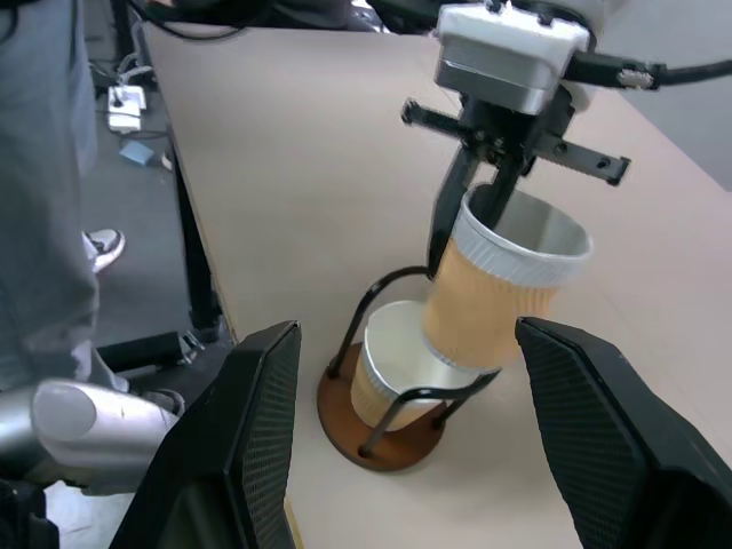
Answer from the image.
When the spot at 66,196 and the spot at 436,360 are compared by distance to the camera, the closer is the spot at 436,360.
The estimated depth of the spot at 265,509 from the camera is 0.07 meters.
Of the two, the spot at 248,410 and the spot at 301,286, the one nearest the camera is the spot at 248,410.
The distance between the lens and the spot at 348,431 is 0.34 meters.
In this image, the depth of the spot at 366,443 is roughly 0.31 meters.
